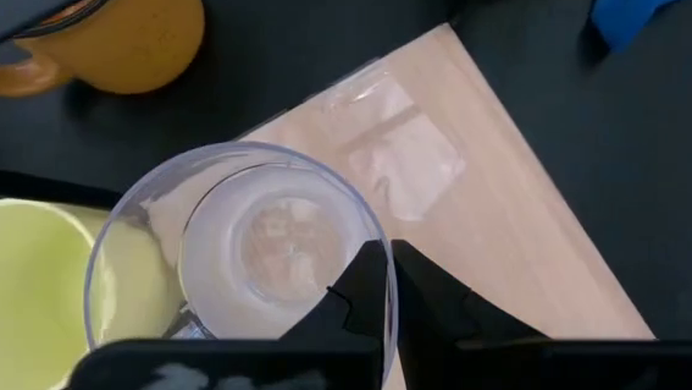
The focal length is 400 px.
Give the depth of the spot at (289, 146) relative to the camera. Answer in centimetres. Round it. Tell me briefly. Its depth is about 21 cm.
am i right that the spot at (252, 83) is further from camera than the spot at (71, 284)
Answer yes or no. yes
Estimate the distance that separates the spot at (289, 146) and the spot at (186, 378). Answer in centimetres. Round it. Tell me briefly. About 18 cm, straight-line.
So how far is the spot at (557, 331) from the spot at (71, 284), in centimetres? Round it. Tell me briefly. They're about 25 cm apart.
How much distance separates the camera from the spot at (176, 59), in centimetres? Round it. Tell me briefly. Somewhere near 25 cm.
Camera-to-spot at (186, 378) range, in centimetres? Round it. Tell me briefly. I'd estimate 4 cm.
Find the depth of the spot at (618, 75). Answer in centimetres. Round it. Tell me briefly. Maybe 25 cm.
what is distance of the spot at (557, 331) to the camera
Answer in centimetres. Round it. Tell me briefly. About 20 cm.
